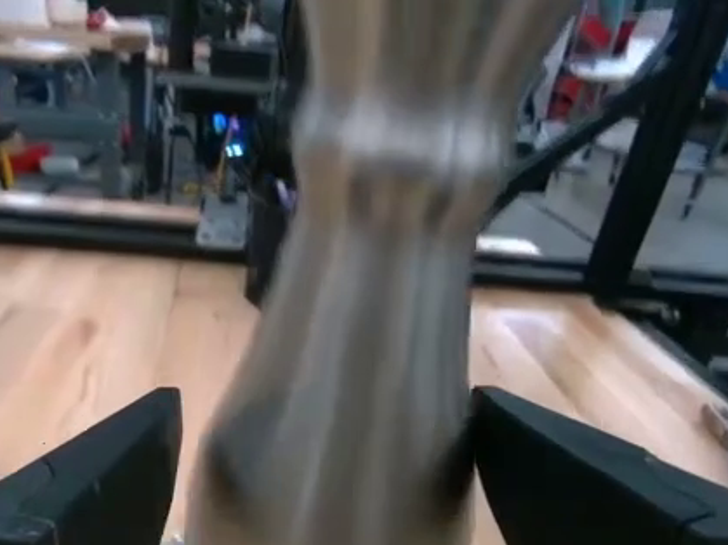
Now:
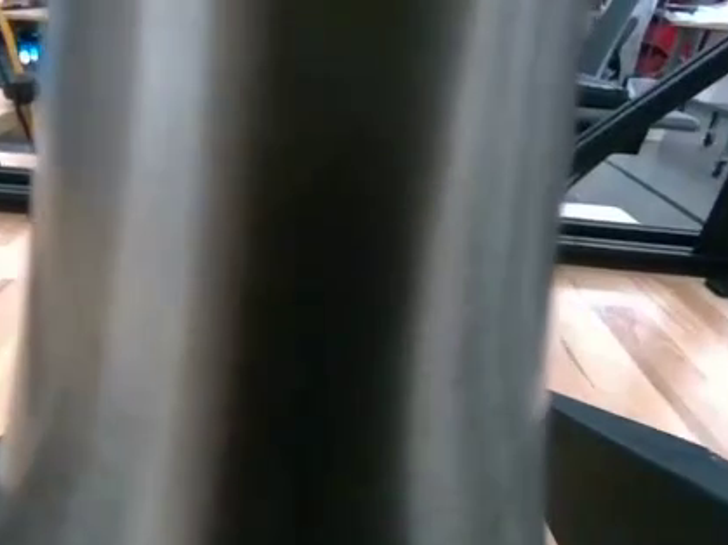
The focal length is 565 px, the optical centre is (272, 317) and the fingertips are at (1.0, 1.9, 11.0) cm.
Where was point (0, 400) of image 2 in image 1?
[33, 403]
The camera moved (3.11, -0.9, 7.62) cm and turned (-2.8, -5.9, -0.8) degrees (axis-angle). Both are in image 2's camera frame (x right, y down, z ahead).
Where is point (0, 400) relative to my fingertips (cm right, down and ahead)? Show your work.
In image 1: (33, 403)
Lens distortion: small
With the camera's turn undone = (33, 403) rotated by (2.8, 5.9, 0.8) degrees = (99, 369)
Parallax in x = 99 − 0 = 99 px
Pixels from centre = 99 − 272 = -173 px
Depth = (focal length × move right − pixels from centre × move ahead) / parallax = (565 × 3.11 − (-173) × 7.62) / 99 = (1757.15 − (-1318.26)) / 99 = 3075.41 / 99 = 31.1 cm
Right of the camera = (x − centre x) × depth / focal length = (0 − 272) × 31.1 / 565 = -15.0 cm
Down from the camera = (y − centre y) × depth / focal length = (400 − 317) × 31.1 / 565 = 4.6 cm
Offset = (right, down, depth) − fingertips = (-15.0, 4.6, 31.1) − (1.0, 1.9, 11.0) = (-16.0, 2.7, 20.1) cm
Between the fingers? no
